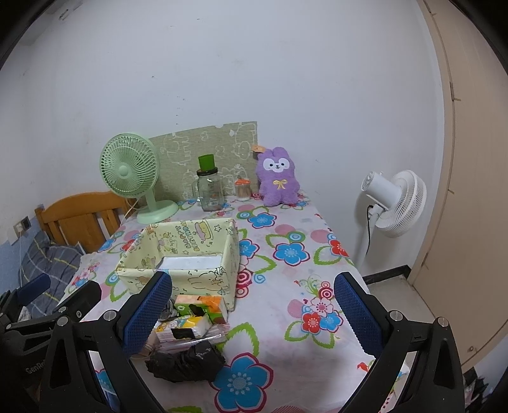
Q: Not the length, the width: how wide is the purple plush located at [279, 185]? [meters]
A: Approx. 0.122 meters
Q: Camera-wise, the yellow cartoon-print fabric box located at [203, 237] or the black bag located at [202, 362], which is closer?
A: The black bag
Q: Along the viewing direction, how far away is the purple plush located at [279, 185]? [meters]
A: Approx. 0.630 meters
